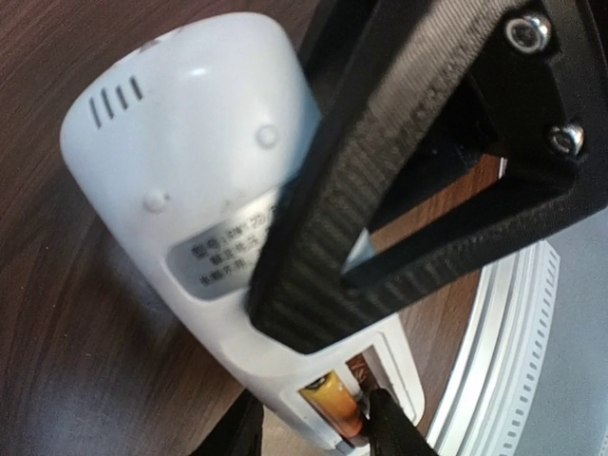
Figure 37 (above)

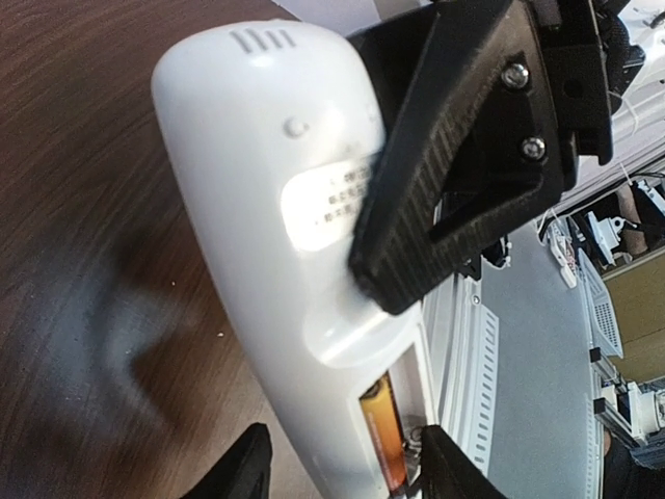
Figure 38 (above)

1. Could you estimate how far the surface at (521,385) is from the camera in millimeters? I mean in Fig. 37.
around 226 mm
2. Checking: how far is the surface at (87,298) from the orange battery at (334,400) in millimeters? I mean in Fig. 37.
around 131 mm
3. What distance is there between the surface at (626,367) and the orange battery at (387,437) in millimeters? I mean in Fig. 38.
around 2991 mm
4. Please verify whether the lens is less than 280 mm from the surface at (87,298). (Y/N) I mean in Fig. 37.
Y
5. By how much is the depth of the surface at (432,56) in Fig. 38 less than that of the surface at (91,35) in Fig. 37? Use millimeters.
86 mm
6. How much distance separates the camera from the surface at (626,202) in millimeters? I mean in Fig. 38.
around 987 mm
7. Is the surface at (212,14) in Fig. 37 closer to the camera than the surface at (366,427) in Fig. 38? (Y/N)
N
